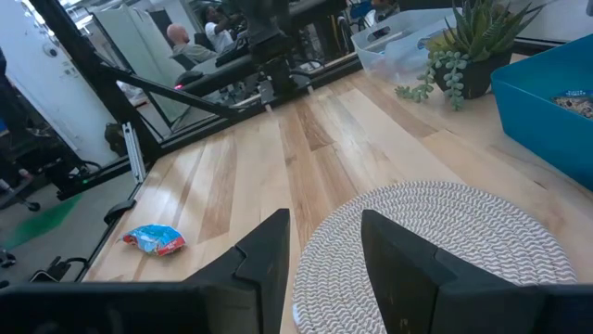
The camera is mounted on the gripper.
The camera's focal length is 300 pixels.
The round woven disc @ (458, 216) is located 19 centimeters from the end effector's fingertips.
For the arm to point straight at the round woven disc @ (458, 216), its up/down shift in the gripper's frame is 7 centimeters down.
